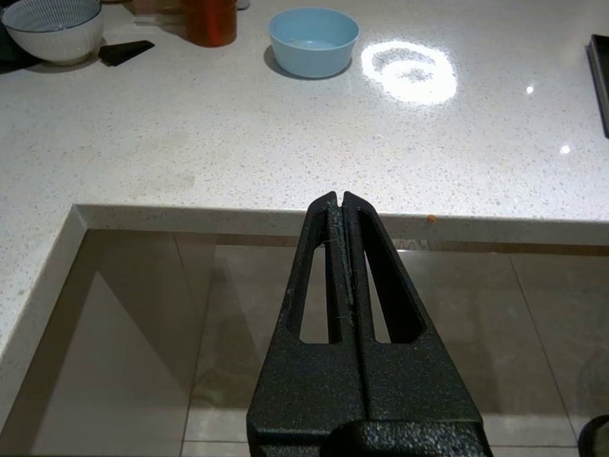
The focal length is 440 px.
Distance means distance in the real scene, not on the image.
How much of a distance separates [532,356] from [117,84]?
4.217 ft

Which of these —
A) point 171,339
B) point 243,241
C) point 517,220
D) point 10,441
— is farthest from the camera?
point 243,241

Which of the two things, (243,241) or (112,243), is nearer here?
(112,243)

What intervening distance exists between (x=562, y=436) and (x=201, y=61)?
1.236 m

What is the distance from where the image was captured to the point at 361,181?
45.0 centimetres

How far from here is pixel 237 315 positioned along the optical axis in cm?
132.0

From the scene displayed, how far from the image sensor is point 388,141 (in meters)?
0.495

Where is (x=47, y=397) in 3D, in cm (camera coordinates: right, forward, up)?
(-24.3, 41.2, -15.9)

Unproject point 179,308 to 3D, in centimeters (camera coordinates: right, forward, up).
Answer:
(-26.1, 91.8, -16.7)

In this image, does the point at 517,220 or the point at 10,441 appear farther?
the point at 517,220

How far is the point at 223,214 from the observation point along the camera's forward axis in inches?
16.50

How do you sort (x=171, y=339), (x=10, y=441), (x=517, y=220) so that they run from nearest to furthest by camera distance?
1. (x=10, y=441)
2. (x=517, y=220)
3. (x=171, y=339)

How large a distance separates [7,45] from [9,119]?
12.8 centimetres

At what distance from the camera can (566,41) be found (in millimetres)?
684

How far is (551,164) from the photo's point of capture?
1.582 feet

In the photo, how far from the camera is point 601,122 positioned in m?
0.539

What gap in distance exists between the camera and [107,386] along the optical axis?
556mm

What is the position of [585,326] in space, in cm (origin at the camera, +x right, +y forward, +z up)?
(86.7, 135.9, -30.3)

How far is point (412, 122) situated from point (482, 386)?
0.964 metres

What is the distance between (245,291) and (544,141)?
1.028 metres

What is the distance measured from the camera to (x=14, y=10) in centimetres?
54.3

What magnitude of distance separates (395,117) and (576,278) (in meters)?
1.282

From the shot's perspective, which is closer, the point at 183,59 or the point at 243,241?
the point at 183,59
